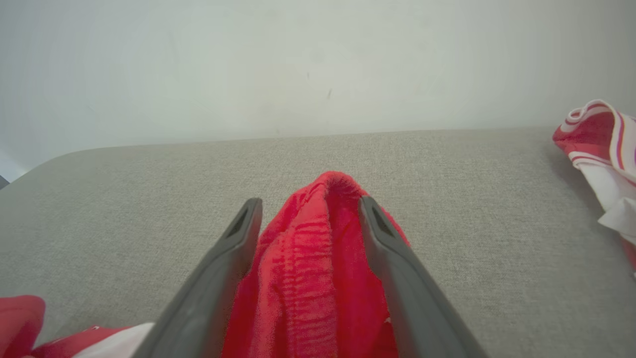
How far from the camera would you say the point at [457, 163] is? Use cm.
The distance from the camera to the point at [457, 163] is 24.9 cm.
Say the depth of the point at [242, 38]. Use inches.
The point at [242, 38] lies at roughly 16.6 in from the camera.
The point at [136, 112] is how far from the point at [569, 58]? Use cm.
The actual distance between the point at [569, 58] and the point at [136, 112] is close to 81.5 cm.
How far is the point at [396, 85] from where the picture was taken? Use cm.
The distance between the lens and the point at [396, 85] is 42.8 cm.
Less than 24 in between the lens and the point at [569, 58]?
Yes
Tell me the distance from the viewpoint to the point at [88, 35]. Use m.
The camera is separated from the point at [88, 35] by 0.455 m.
